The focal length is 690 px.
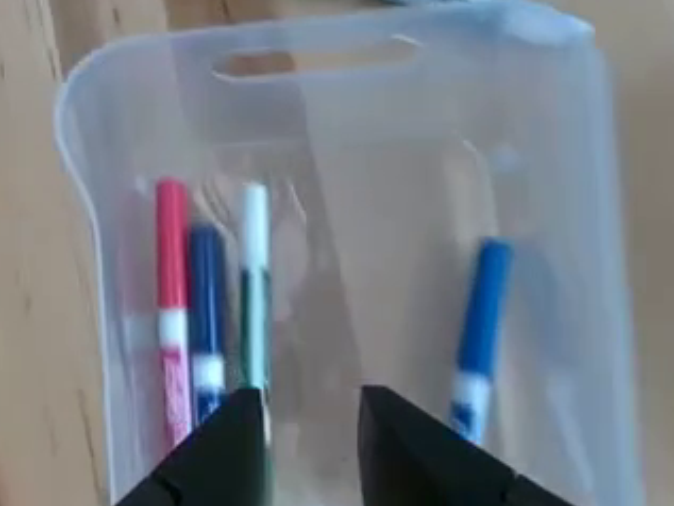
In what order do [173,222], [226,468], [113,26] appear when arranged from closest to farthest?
[226,468] < [173,222] < [113,26]

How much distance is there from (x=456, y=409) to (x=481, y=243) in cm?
5.8

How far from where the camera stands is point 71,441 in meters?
0.24

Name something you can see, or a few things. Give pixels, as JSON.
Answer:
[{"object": "clear bin", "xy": [345, 277]}]

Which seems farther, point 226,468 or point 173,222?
point 173,222

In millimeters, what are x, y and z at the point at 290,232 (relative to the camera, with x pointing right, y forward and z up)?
(-18, 254, 7)

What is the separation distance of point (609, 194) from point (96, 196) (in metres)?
0.19

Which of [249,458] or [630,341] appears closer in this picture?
[249,458]

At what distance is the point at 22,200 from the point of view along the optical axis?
0.833 ft

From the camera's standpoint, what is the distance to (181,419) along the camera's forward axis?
0.23 m

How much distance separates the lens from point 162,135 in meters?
0.26

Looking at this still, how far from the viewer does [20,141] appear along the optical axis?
256 millimetres

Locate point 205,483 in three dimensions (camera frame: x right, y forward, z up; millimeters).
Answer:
(-14, 70, -24)

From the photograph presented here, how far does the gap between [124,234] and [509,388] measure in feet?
0.49

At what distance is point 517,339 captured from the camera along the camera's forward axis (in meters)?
0.25

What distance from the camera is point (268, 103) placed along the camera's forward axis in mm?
259

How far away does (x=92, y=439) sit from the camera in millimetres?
245

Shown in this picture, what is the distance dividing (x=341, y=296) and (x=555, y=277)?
7.5cm
